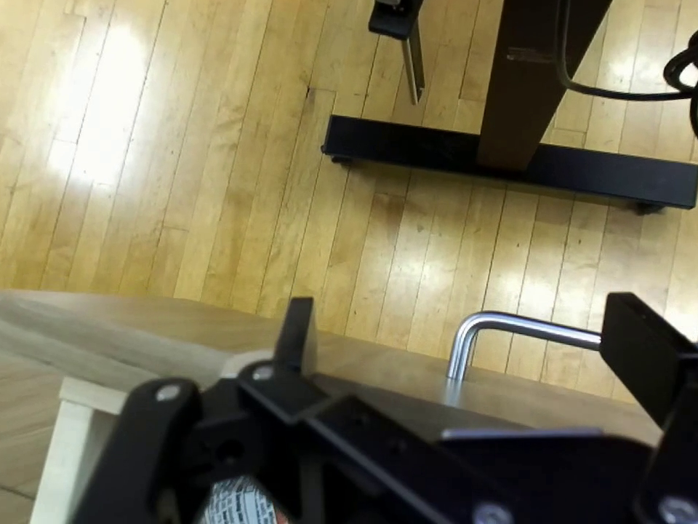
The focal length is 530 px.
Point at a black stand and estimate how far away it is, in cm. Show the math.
Position in the image: (651, 183)
Edge pixels: (325, 141), (697, 193)
Apparent span = sqrt((697 - 325)^2 + (193 - 141)^2) = 376 px
Physical span ≈ 61.4 cm
Depth = focal length * physical span / apparent span = 530 * 61.4 / 376 = 86.5 cm
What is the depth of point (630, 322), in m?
0.14
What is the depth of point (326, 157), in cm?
101.4
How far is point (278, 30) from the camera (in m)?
1.07
